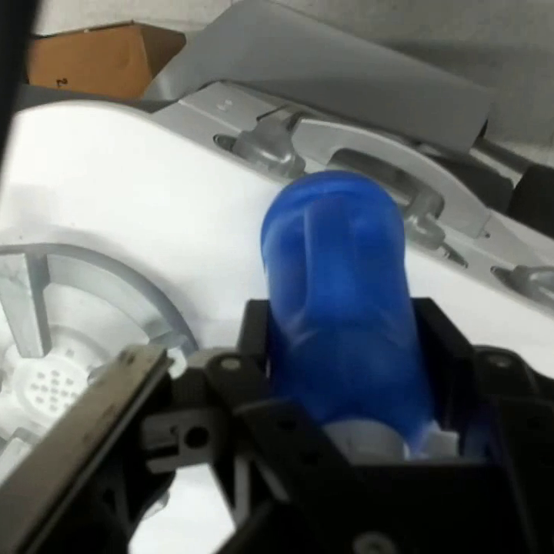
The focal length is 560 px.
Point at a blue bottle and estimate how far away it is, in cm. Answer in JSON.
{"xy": [348, 370], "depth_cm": 12.6}
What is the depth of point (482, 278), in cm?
23.2
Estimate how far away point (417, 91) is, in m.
0.424
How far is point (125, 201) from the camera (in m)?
0.222
